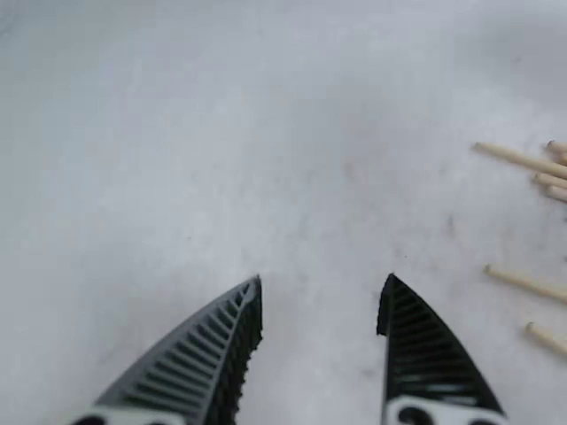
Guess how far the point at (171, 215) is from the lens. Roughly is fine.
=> Approx. 214 millimeters
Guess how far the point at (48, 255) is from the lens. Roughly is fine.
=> Approx. 214 millimeters
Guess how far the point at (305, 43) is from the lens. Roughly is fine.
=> Approx. 260 millimeters
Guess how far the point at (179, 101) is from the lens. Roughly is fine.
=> Approx. 251 millimeters
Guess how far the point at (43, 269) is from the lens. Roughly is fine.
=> Approx. 210 millimeters
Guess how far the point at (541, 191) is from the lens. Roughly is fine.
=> Approx. 192 millimeters
